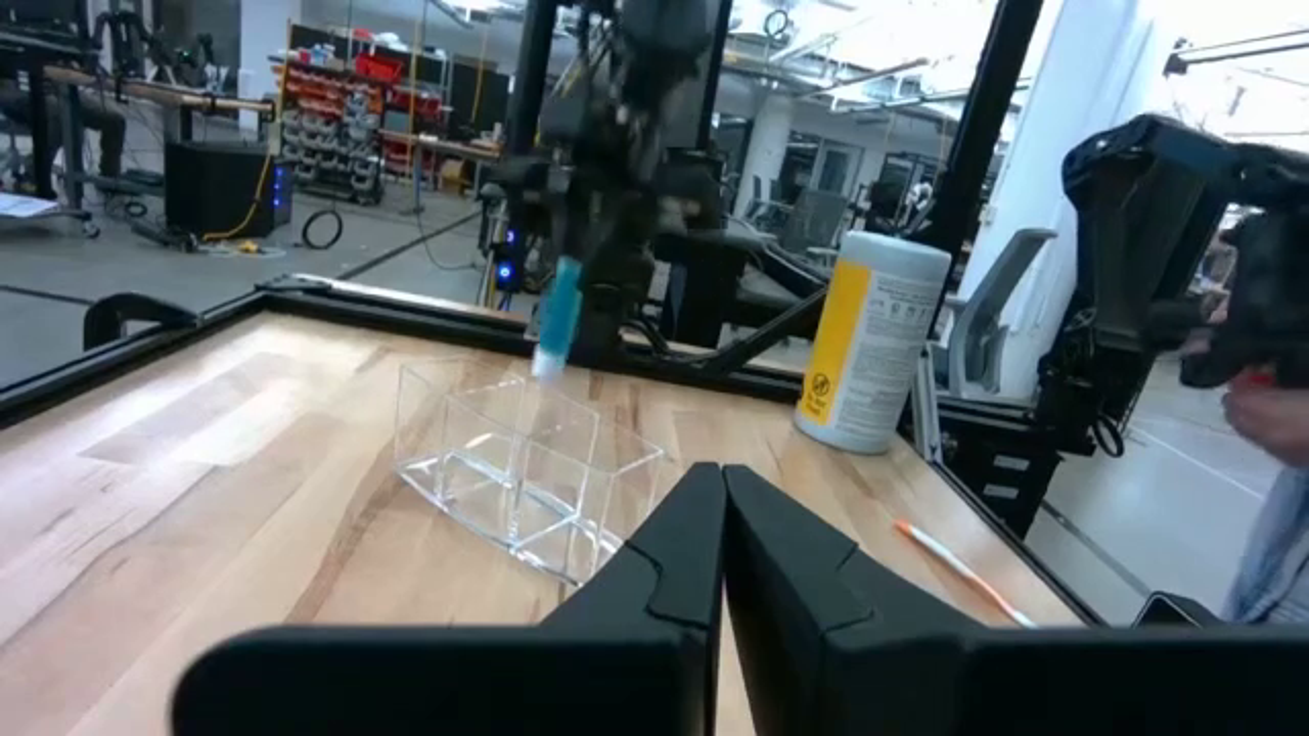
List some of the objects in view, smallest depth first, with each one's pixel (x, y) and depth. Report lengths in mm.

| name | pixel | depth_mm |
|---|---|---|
| clear acrylic organizer | [520, 463] | 401 |
| white wipes canister | [882, 295] | 524 |
| black computer tower | [209, 187] | 3089 |
| red storage bin | [375, 66] | 3670 |

